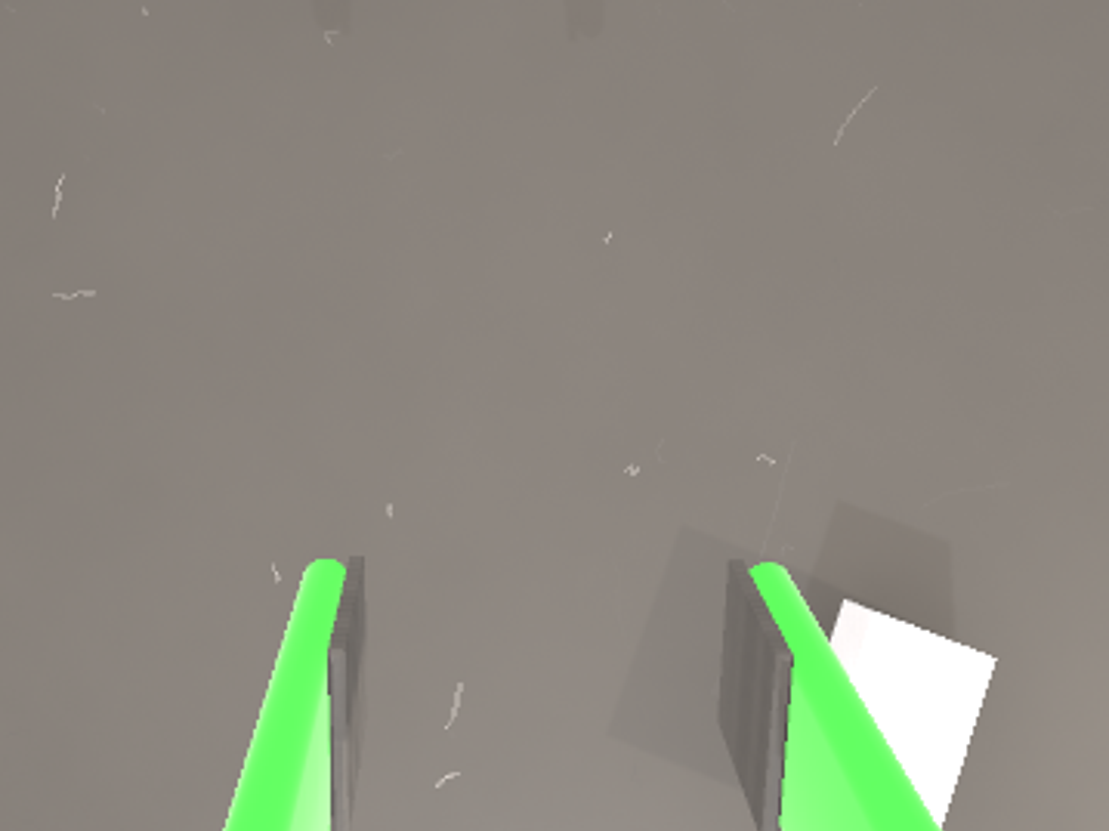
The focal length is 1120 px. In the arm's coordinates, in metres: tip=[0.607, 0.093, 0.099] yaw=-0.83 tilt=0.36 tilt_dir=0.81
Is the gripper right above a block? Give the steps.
Block: at (915, 693)
Spot straight below the gripper: (523, 559)
Offset right in the picture ≈ 0.080 m
Offset up in the picture ≈ -0.024 m
Picture right, in the arm's axes = (cos(yaw), sin(yaw)) = (cos(-0.83), sin(-0.83)) = (0.675, -0.738)
Picture up, in the arm's axes = (-sin(yaw), cos(yaw)) = (0.738, 0.675)
Move = offset right × picture right + offset up × picture up = 0.080 × (0.675, -0.738) + (-0.024) × (0.738, 0.675) = (0.036, -0.075) m
Goal = tip + move = (0.607, 0.093) + (0.036, -0.075) = (0.643, 0.018) m
Distance to move = √(0.036² + (-0.075)²) = 0.083 m
Lined up (within 0.02 m)? 0.083 ≥ 0.02, so no
